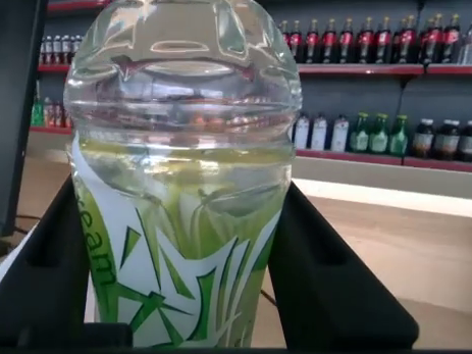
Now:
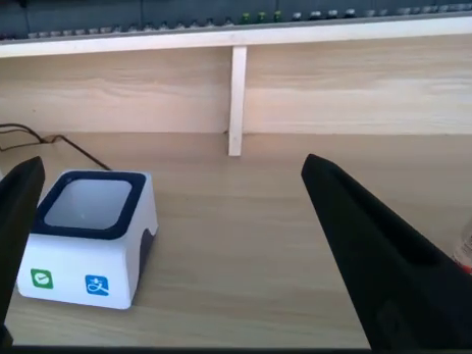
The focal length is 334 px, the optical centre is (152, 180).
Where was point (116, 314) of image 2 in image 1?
out of view
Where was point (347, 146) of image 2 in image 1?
out of view
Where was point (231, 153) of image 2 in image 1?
out of view
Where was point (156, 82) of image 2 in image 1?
[410, 238]
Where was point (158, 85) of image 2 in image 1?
[412, 242]
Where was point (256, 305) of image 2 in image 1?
out of view
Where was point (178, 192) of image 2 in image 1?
out of view
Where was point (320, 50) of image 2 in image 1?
out of view
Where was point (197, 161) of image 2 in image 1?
out of view
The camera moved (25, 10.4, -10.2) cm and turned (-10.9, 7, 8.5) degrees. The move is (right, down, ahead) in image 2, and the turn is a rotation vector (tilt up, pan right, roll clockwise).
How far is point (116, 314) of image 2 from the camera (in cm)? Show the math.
Same point in image 1: out of view, so can't triangulate
Depth ≈ 24.7 cm
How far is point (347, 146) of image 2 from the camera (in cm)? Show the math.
Same point in image 1: out of view, so can't triangulate
Depth ≈ 46.8 cm
